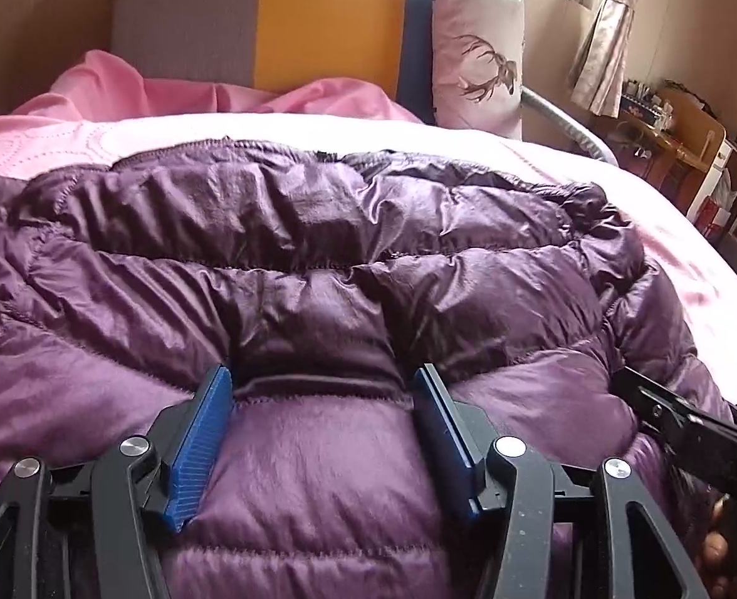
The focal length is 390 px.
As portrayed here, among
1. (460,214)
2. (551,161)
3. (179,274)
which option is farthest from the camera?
(551,161)

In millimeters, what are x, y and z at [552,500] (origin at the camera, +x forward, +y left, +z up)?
(60, -35, -38)

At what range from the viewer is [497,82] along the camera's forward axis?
2.839 feet

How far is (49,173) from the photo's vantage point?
152 mm

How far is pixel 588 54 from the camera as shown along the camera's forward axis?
1.196m

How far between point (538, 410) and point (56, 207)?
0.732 ft

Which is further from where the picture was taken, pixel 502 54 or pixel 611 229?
pixel 502 54

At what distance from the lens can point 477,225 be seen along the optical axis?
18.4 centimetres

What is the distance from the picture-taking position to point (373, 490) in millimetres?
83

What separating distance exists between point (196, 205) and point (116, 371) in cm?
8.1

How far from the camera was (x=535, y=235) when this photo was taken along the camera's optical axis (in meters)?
0.199

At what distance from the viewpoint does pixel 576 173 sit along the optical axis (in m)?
0.443

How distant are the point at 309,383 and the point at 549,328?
0.325 ft

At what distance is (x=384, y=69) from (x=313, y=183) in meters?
0.906

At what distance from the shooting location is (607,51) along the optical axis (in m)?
1.107

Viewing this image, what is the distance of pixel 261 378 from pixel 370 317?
0.138 ft

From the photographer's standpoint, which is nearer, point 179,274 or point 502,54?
point 179,274

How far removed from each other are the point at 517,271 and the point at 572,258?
0.053 meters

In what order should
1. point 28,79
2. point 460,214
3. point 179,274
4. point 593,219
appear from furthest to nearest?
point 28,79
point 593,219
point 460,214
point 179,274

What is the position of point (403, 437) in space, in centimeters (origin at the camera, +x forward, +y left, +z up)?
(10.2, -1.0, -3.8)

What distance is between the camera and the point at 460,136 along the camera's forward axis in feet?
1.427

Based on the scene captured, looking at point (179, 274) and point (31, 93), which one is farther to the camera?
point (31, 93)

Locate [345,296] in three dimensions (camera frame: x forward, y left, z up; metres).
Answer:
(0.137, 0.008, 0.001)
